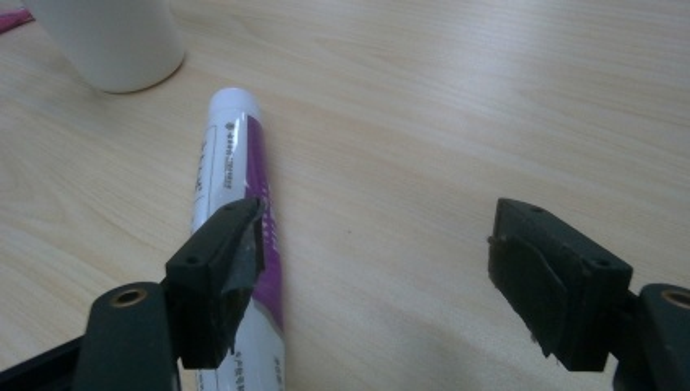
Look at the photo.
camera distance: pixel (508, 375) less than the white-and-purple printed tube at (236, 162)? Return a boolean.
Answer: true
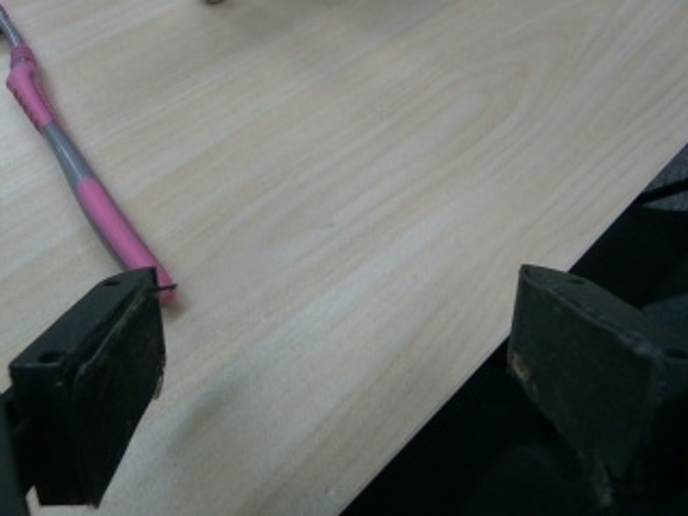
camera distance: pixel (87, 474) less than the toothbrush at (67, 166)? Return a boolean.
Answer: true
